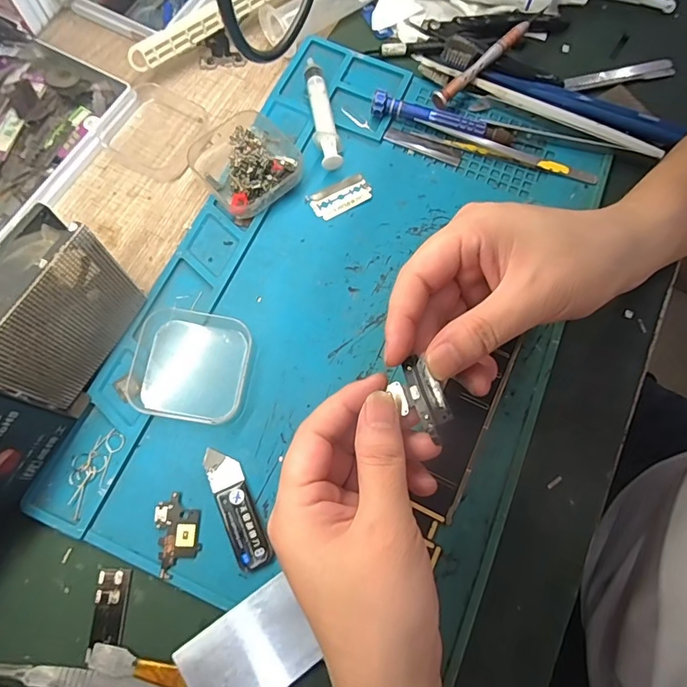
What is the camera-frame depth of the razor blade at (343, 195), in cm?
31.9
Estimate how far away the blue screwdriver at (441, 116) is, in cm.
33.0
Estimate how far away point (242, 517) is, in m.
0.254
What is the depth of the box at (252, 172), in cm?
31.4
